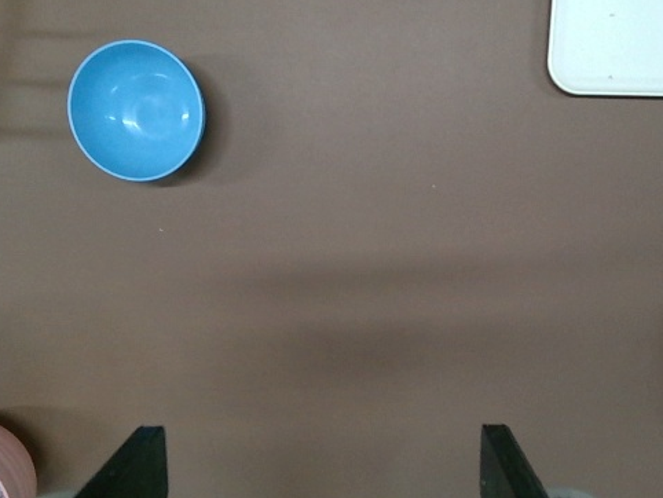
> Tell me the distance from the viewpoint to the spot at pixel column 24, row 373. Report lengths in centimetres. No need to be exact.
65
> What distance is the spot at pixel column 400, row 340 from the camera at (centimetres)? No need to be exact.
60
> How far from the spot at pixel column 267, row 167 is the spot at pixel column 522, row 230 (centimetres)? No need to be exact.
28
